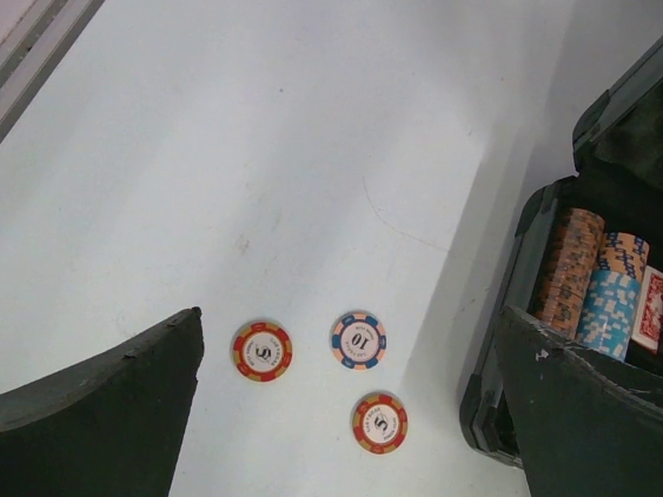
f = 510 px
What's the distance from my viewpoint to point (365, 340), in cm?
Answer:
36
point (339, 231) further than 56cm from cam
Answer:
Nope
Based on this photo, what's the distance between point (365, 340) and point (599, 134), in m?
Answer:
0.23
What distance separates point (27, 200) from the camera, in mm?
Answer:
337
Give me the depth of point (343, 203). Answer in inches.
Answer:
15
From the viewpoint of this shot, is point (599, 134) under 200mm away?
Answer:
Nope
